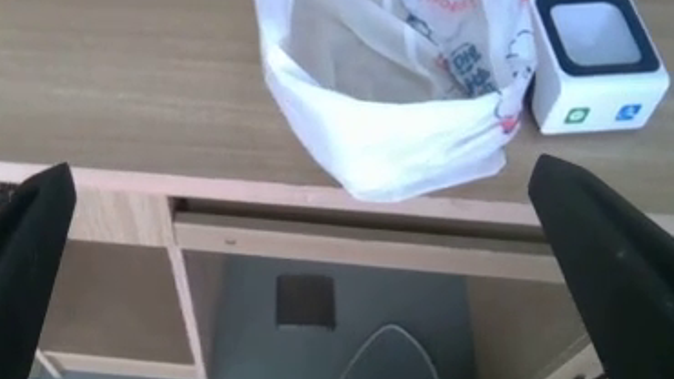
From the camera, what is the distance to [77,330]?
96.1 cm

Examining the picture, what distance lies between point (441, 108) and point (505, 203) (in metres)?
0.129

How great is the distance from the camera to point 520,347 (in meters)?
0.990

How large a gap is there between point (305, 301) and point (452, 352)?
11.25 inches

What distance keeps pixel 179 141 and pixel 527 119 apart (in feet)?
0.977

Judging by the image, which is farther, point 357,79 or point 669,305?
point 357,79

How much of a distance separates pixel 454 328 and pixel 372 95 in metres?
0.765

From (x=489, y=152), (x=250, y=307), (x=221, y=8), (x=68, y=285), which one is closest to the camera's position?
(x=489, y=152)

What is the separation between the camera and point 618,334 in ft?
0.357

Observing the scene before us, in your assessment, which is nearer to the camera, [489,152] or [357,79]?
[489,152]

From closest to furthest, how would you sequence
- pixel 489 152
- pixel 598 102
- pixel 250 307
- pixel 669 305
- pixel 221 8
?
pixel 669 305 → pixel 489 152 → pixel 598 102 → pixel 221 8 → pixel 250 307

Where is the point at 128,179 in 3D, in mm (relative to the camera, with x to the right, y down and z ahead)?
(-169, -7, 477)

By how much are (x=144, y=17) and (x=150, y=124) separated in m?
0.141

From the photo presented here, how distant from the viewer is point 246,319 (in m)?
1.149

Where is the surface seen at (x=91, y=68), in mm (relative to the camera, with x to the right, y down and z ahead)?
(-223, -110, 535)

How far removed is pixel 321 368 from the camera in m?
1.120

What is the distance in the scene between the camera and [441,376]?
114.4cm

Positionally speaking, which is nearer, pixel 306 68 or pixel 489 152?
pixel 489 152

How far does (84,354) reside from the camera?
0.945m

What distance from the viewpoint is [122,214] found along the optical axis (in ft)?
1.790

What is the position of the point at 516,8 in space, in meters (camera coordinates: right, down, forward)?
(0.138, -0.142, 0.518)

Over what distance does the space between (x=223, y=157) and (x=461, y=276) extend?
34.26 inches

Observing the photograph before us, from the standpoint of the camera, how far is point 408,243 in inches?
22.91
